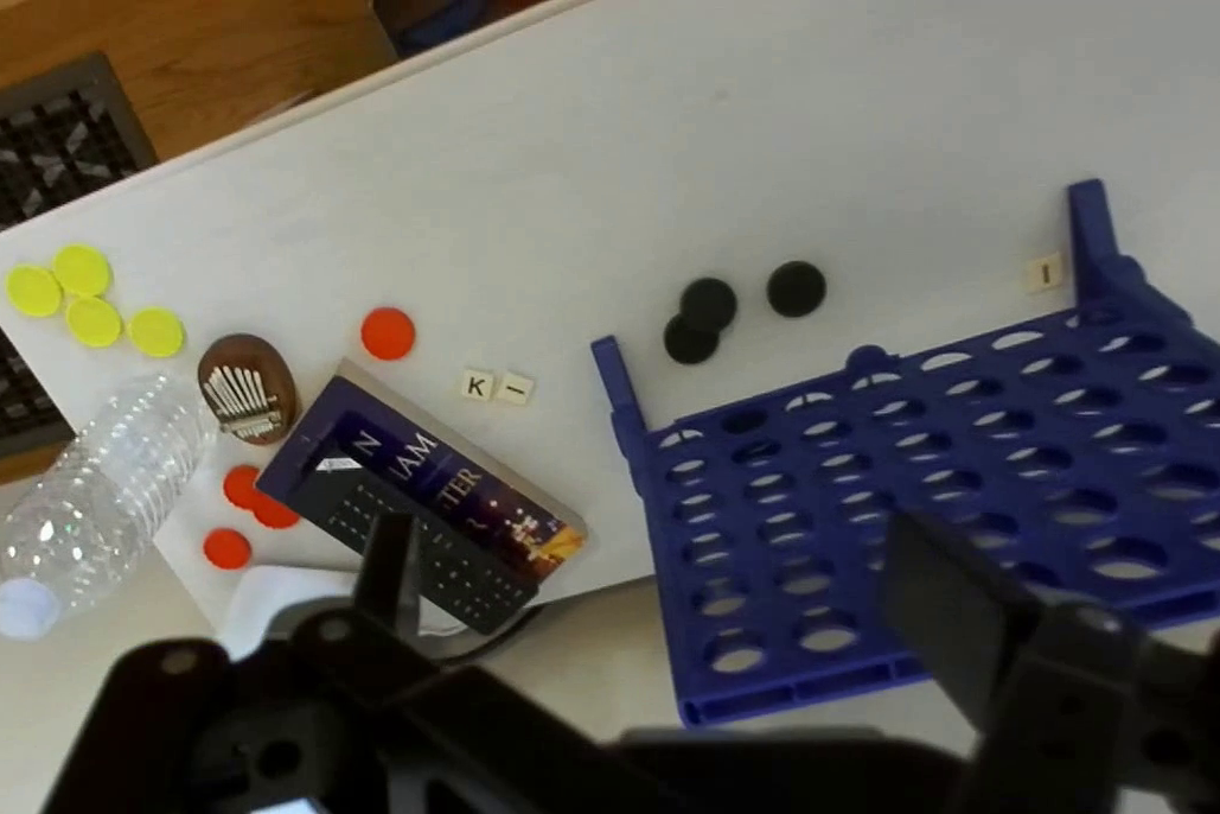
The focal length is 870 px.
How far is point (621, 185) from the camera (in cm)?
47.2
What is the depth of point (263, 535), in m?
0.599
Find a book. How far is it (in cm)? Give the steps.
Position in the image: (487, 487)
Edge pixels: (299, 421), (530, 575)
Size in the image = √((530 - 299)² + (575 - 421)²) = 278 px
Real size ≈ 17.5 cm
Distance = focal length · real size / size in the image = 870 · 17.5 / 278 = 54.8 cm
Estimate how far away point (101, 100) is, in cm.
105.4
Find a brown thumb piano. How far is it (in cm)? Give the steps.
Position in the image: (246, 389)
Edge pixels: (220, 339), (279, 440)
Size in the image = √((279 - 220)² + (440 - 339)²) = 117 px
Real size ≈ 7.0 cm
Distance = focal length · real size / size in the image = 870 · 7.0 / 117 = 52.1 cm
